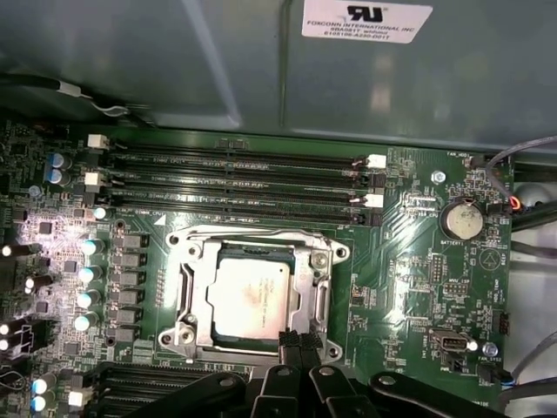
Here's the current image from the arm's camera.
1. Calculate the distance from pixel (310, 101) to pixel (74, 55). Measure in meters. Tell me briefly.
The distance separating pixel (310, 101) and pixel (74, 55) is roughly 0.091 meters.
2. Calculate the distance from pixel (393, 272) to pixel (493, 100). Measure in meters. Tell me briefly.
The distance separating pixel (393, 272) and pixel (493, 100) is roughly 0.101 meters.
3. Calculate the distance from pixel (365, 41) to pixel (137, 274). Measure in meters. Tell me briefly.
The distance separating pixel (365, 41) and pixel (137, 274) is roughly 0.160 meters.
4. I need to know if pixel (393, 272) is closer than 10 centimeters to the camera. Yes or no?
No.
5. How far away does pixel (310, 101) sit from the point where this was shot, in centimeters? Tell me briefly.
The z-distance from the camera to pixel (310, 101) is 14.5 centimeters.
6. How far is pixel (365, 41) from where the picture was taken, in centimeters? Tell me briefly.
Pixel (365, 41) lies at roughly 9.5 centimeters from the camera.
